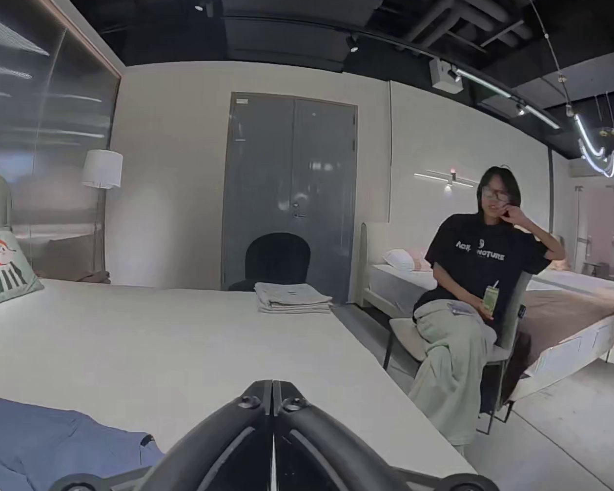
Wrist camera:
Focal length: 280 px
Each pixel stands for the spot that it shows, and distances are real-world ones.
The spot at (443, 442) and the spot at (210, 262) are 9 feet apart.
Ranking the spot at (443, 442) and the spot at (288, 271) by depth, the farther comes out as the spot at (288, 271).
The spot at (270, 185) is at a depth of 10 feet.
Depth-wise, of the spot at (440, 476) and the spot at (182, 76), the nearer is the spot at (440, 476).
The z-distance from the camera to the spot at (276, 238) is 7 feet.
